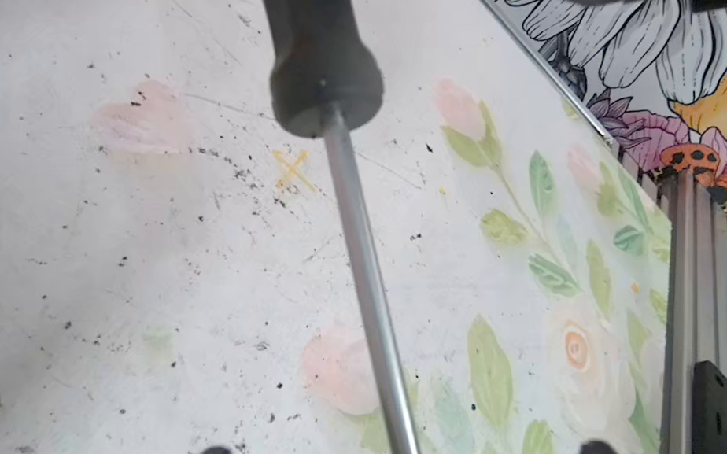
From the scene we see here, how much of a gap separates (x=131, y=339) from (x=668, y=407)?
34.7 centimetres

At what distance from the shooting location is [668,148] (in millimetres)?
526

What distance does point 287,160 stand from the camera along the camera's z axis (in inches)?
10.25

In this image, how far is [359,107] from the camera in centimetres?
10.4

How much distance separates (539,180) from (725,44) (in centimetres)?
24.6

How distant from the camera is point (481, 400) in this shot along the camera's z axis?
10.77 inches

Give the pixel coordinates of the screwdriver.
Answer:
[377, 293]

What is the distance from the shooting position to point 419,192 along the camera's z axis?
30.1 centimetres

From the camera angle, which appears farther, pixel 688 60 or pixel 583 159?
pixel 688 60

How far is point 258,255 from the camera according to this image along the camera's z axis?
0.23 m

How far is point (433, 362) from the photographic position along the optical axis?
266 mm

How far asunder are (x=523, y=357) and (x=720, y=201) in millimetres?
389

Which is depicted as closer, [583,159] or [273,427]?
[273,427]

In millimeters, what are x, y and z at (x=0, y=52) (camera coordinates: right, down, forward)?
(-135, -63, 207)

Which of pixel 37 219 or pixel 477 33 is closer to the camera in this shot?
pixel 37 219

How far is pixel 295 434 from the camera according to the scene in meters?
0.22

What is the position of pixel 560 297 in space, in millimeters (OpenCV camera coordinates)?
(129, 41, 339)

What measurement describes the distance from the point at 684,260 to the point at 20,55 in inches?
19.35
